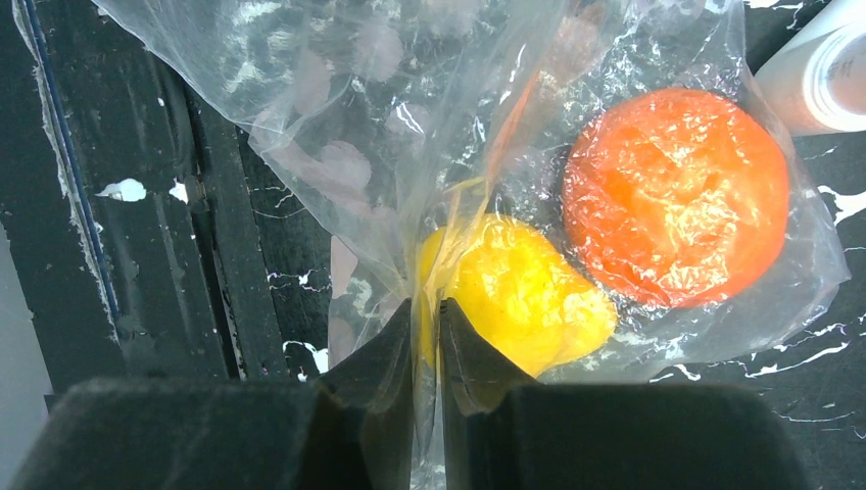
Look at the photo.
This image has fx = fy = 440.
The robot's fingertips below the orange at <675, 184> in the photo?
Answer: yes
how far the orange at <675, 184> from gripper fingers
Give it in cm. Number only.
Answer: 9.7
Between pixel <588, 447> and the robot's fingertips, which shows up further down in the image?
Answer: pixel <588, 447>
